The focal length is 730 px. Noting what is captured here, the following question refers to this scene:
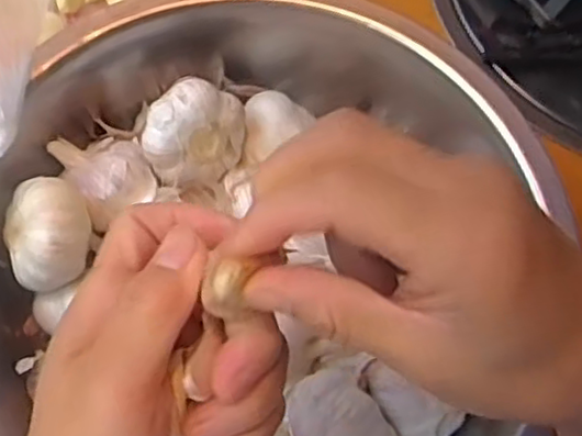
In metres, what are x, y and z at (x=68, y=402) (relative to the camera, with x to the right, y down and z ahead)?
(-0.067, 0.055, 0.211)

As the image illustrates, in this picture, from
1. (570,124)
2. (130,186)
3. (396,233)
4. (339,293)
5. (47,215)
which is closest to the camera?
(396,233)

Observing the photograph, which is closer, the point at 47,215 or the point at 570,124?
the point at 47,215

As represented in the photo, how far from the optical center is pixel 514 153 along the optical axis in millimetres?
372

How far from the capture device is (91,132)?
0.423 m

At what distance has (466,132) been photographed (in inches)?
15.63

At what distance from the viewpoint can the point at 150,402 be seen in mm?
212

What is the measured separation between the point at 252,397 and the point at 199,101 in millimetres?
191

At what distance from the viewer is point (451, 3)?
1.707 ft

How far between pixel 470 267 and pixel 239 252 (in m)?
0.064

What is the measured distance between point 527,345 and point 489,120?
195 millimetres

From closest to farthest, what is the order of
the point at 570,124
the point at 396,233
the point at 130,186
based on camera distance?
the point at 396,233 → the point at 130,186 → the point at 570,124

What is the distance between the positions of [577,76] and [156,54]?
10.46 inches

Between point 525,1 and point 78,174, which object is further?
point 525,1

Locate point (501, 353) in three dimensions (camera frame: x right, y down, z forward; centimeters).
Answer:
(5.7, 3.7, 20.4)

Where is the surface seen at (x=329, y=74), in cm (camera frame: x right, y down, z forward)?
(2.2, -8.5, 44.4)

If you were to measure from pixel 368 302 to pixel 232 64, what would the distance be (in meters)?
0.286

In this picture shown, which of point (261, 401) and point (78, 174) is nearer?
point (261, 401)

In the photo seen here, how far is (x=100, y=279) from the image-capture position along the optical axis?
0.771 ft

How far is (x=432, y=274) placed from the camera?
0.195 meters

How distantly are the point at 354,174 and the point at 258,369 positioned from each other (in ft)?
0.240

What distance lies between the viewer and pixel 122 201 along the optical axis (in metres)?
0.385

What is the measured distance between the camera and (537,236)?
202 millimetres
